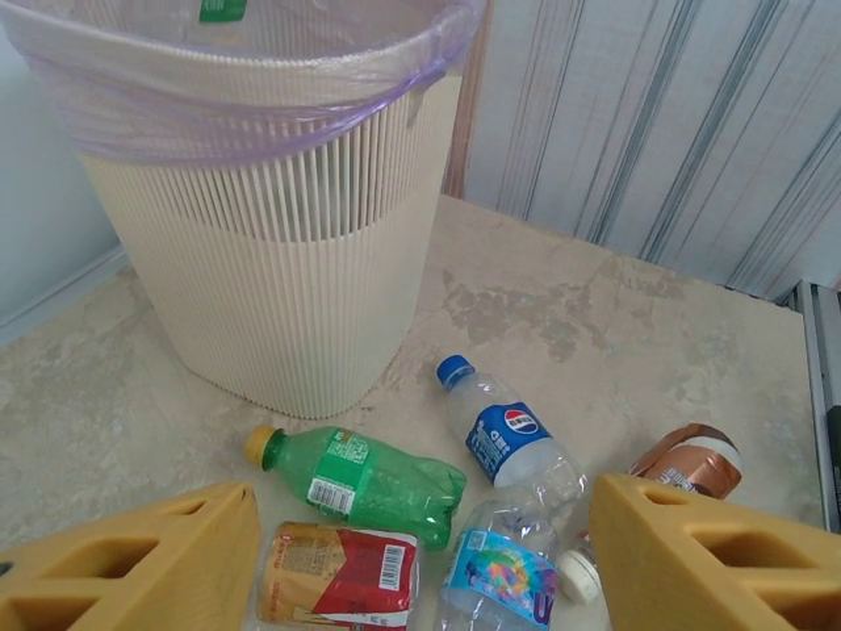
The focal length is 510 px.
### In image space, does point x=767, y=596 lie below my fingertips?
Yes.

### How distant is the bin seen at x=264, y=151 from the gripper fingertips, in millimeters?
It measures 206mm.

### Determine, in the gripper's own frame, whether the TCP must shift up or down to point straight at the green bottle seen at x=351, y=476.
It's down.

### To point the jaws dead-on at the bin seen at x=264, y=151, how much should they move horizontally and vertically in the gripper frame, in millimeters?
Move 76mm left and 33mm up.

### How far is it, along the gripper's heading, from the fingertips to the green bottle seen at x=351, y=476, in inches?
About 7.5in, forward only.

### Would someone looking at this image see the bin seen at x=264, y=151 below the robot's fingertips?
No.

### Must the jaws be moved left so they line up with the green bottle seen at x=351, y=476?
Yes

